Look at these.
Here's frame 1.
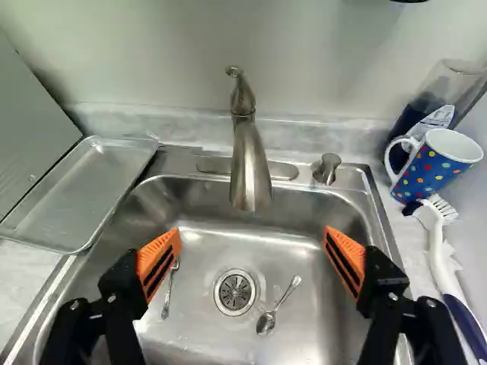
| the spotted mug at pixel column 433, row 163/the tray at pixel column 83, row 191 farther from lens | tray |
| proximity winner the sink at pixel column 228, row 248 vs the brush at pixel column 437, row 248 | brush |
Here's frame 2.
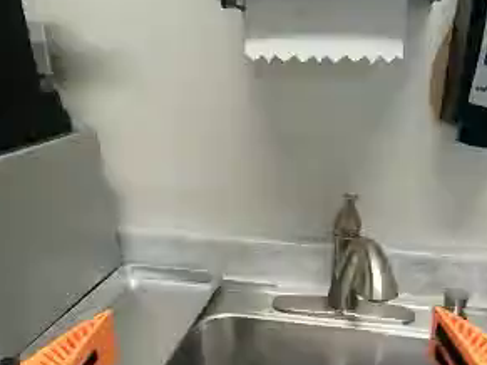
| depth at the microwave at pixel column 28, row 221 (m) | 0.627 |
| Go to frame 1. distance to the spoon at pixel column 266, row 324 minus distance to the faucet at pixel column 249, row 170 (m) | 0.248 |
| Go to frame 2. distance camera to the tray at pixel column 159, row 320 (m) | 0.715 |
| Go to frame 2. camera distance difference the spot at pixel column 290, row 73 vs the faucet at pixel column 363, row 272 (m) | 0.246 |
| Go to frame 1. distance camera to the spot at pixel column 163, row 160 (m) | 0.494 |
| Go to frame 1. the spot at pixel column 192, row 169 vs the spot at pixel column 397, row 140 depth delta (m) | 0.134 |
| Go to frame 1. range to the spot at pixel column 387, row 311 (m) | 0.096 |
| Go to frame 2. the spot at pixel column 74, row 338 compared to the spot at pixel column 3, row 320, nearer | spot at pixel column 74, row 338 |
